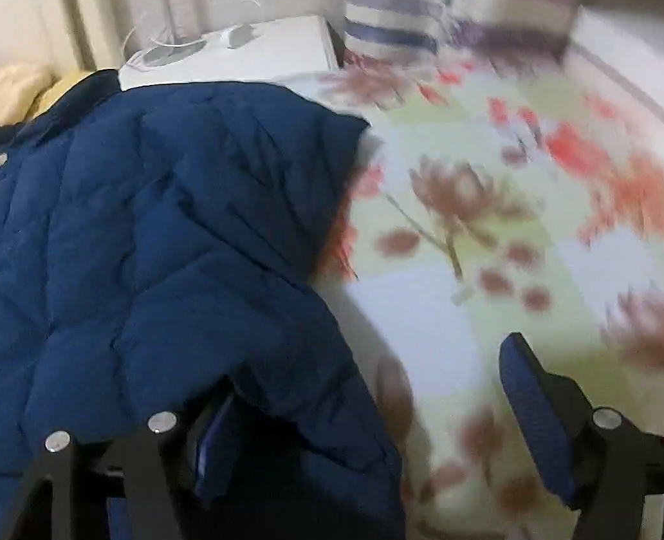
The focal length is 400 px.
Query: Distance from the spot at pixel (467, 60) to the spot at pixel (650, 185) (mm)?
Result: around 189 mm
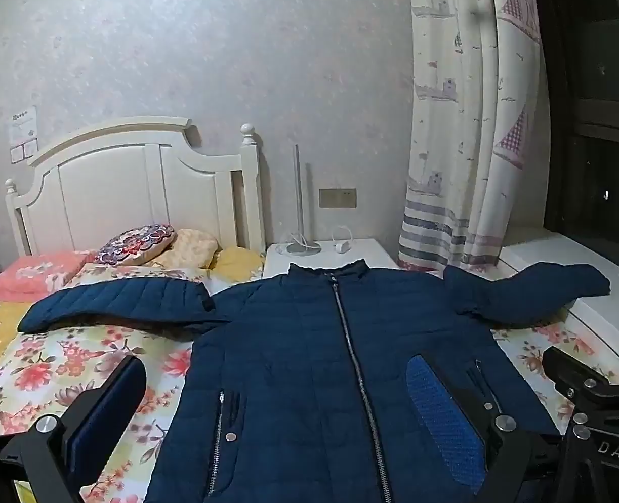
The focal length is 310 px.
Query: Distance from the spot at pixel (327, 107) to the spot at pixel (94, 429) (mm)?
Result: around 1443 mm
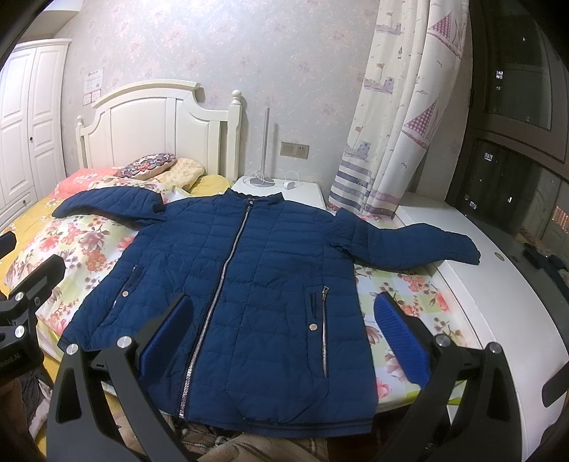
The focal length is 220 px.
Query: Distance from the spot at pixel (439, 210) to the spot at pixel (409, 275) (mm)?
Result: around 495 mm
